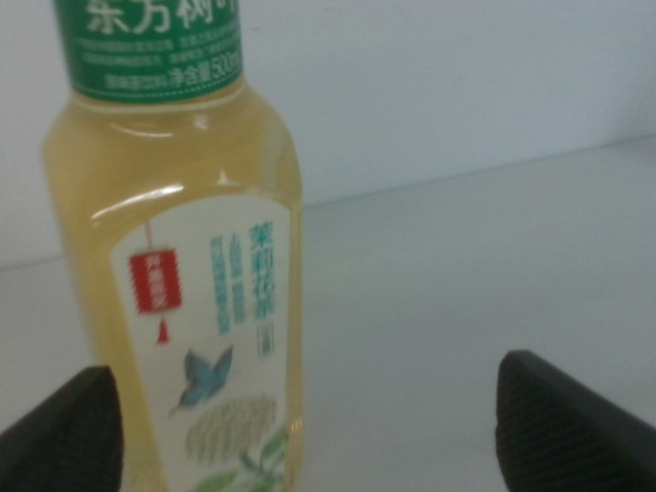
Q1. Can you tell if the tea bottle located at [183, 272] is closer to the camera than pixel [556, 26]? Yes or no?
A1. yes

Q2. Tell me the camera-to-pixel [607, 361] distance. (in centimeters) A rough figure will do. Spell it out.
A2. thirty-one centimetres

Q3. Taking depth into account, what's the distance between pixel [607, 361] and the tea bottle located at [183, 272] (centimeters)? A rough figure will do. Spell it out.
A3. twenty-two centimetres

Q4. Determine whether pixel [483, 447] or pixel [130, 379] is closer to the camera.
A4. pixel [130, 379]

